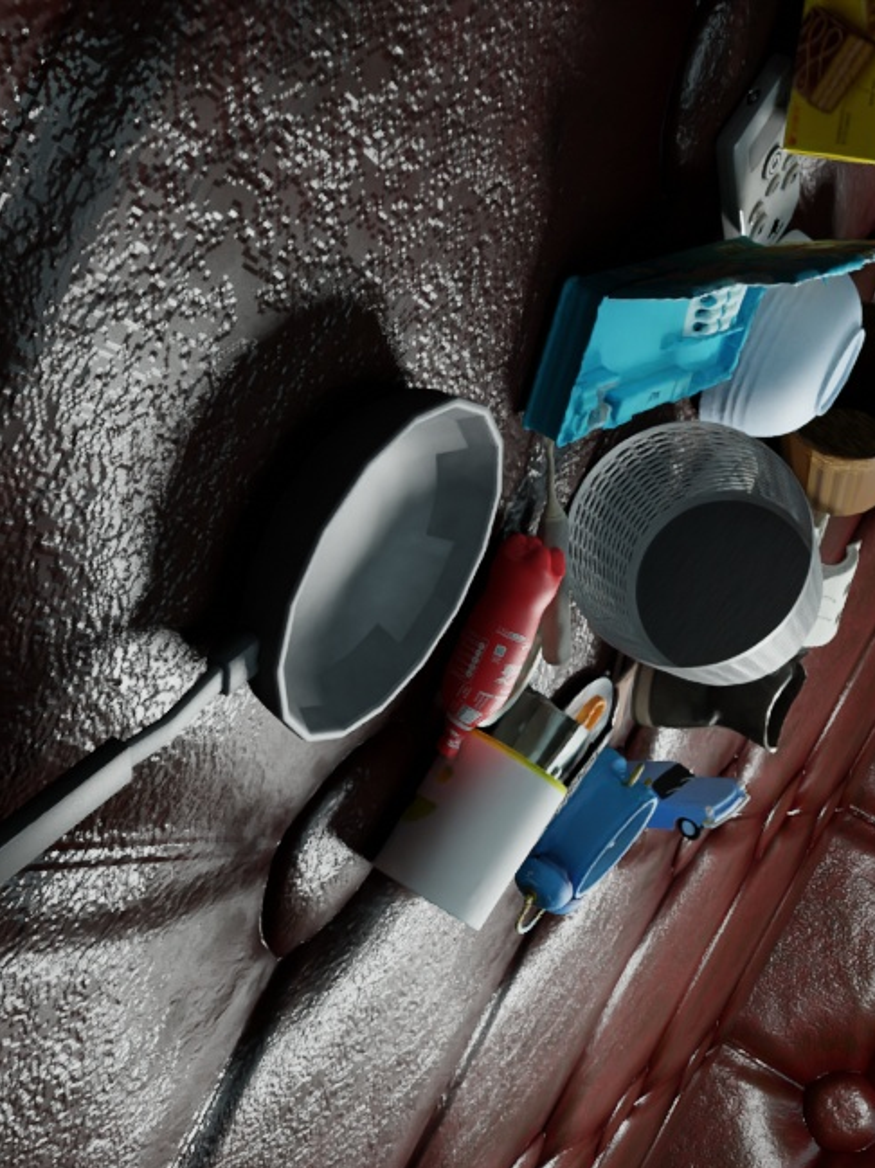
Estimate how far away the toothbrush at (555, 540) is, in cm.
100.4
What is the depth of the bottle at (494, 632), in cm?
98.7
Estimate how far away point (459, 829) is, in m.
1.003
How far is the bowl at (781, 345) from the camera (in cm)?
116.8
